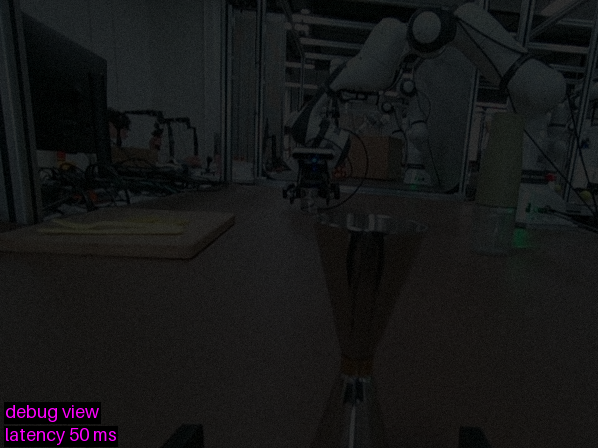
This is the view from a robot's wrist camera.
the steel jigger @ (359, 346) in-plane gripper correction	right by 1 centimeter; up by 3 centimeters
